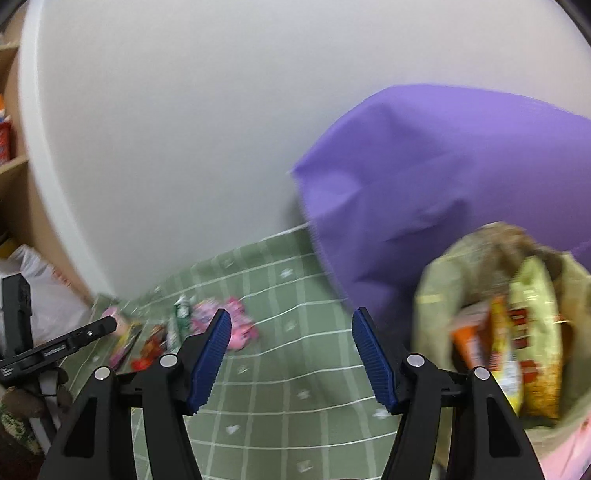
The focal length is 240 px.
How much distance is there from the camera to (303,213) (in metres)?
0.381

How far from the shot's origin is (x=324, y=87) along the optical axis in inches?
11.27

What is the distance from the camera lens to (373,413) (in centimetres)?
20.4

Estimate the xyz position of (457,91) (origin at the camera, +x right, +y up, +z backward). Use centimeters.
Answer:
(22.6, 21.2, -23.5)

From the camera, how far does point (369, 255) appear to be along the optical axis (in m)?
0.298

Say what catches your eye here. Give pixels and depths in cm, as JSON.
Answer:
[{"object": "paper bag", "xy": [448, 286], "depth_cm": 18.5}]

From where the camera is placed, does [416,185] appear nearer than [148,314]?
Yes

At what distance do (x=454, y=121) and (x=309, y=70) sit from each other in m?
0.201

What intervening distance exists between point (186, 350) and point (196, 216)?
0.344 meters

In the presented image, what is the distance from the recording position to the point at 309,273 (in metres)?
0.371

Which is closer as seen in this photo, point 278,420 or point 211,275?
point 278,420

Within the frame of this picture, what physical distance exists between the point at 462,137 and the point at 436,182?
71mm

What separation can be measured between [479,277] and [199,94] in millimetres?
418

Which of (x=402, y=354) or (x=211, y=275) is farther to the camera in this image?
(x=211, y=275)

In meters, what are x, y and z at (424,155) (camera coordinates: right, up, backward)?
(0.151, 0.102, -0.245)

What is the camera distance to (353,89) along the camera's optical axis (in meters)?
0.285

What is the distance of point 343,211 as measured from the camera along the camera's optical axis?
0.950ft

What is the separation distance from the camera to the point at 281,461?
187 millimetres
